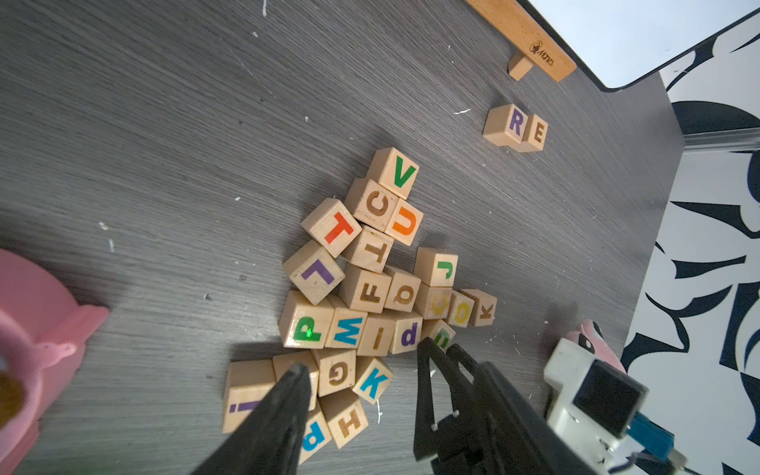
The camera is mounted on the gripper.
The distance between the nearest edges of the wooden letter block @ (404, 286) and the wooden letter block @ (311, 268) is 4.5cm.
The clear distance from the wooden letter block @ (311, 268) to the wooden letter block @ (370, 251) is 0.9cm.
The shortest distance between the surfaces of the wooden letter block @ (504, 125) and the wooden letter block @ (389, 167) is 11.8cm.
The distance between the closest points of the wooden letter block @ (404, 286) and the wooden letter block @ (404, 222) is 2.1cm.
